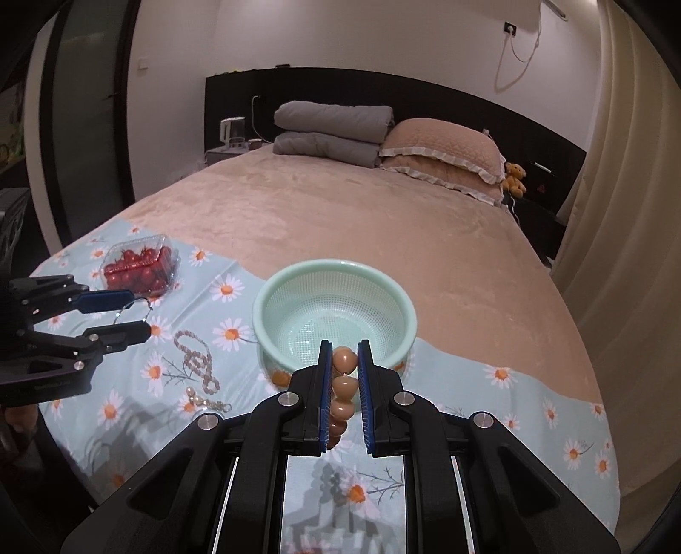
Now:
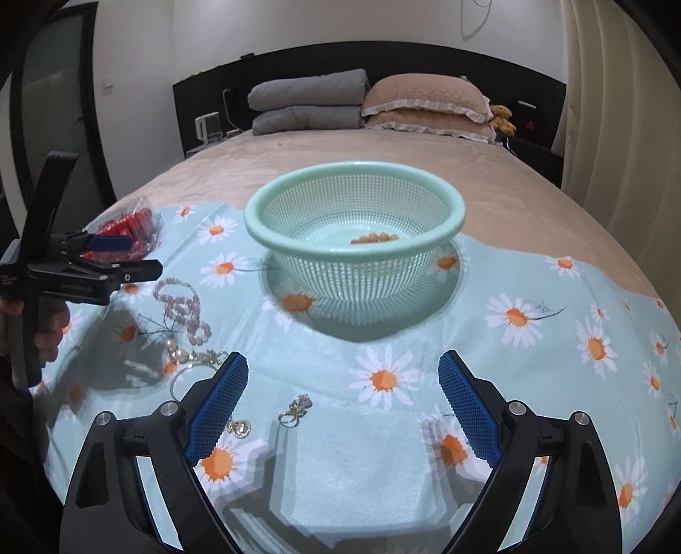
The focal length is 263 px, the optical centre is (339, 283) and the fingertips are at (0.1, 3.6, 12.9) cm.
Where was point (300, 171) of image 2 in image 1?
[299, 266]
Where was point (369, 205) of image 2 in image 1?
[352, 296]
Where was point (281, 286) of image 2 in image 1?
[272, 362]
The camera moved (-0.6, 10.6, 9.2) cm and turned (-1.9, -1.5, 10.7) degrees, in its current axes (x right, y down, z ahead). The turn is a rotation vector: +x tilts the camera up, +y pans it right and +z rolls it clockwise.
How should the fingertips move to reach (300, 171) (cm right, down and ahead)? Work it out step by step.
Same point in image 1: (299, 266)
Lens distortion: too large to triangulate
Depth by eye ~ 29.6 cm
Right of the camera ~ -4.7 cm
Down from the camera ~ -13.5 cm
Offset = (right, down, depth) - fingertips = (-4.7, -13.5, 29.6) - (0.1, 3.6, 12.9) = (-4.8, -17.1, 16.7) cm
Between the fingers? no
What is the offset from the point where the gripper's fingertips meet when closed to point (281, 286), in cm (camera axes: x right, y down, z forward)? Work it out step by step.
Same point in image 1: (272, 362)
Lens distortion: too large to triangulate
Depth by eye ~ 25.2 cm
Right of the camera = (x - centre x) * depth / focal length = (281 - 339) * 25.2 / 263 = -5.6 cm
Down from the camera = (y - centre y) * depth / focal length = (286 - 283) * 25.2 / 263 = 0.3 cm
Offset = (right, down, depth) - fingertips = (-5.6, 0.3, 25.2) - (0.1, 3.6, 12.9) = (-5.7, -3.3, 12.3) cm
Between the fingers? no
